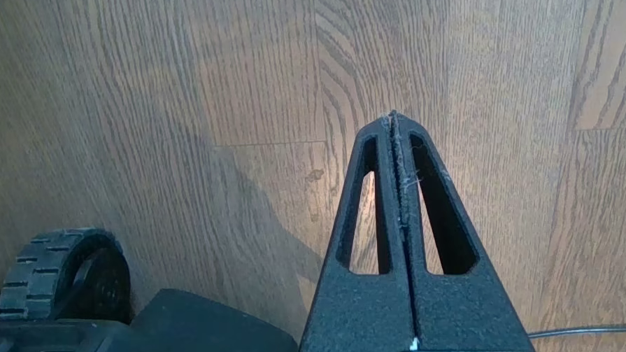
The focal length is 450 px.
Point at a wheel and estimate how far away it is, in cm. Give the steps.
Location: (71, 255)
Edge pixels: (7, 273), (128, 274)
Size in the image = √((128 - 7)² + (274 - 273)²) = 121 px
Physical size ≈ 12.1 cm
Depth = focal length × physical size / size in the image = 450 × 12.1 / 121 = 45.0 cm
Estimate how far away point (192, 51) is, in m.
0.443
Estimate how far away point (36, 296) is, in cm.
42.0
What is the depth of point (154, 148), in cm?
48.8
